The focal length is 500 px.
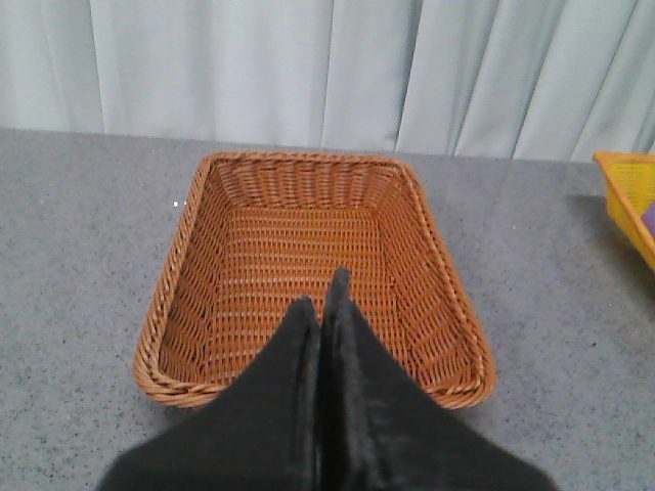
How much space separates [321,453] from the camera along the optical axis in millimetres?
91

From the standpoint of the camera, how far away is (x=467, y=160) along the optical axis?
2.547 ft

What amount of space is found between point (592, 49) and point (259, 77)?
46.3 centimetres

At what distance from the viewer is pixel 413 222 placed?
0.511 metres

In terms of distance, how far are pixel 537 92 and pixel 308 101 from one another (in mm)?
335

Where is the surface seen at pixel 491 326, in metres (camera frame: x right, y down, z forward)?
(0.155, 0.098, 0.477)

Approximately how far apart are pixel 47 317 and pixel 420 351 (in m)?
0.322

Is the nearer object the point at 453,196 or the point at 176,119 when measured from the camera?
the point at 453,196

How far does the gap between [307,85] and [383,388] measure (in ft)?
2.191

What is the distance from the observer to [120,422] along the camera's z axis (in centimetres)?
36.5

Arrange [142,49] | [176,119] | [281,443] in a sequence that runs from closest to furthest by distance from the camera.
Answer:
[281,443], [142,49], [176,119]

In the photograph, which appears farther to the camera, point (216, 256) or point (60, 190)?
point (60, 190)

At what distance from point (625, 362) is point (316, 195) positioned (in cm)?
35.3

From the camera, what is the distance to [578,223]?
64.8 cm

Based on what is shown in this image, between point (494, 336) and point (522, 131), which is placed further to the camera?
point (522, 131)

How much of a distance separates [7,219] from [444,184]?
0.536 meters

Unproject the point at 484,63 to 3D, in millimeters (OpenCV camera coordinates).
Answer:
(217, -221, 703)

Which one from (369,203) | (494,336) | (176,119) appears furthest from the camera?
(176,119)

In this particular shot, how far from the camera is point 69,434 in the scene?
35.4 cm

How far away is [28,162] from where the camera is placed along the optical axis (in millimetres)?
654

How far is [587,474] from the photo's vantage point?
362 millimetres

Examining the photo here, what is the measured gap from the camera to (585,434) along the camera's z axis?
15.36 inches

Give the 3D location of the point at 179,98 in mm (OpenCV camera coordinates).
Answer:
(-211, -176, 716)
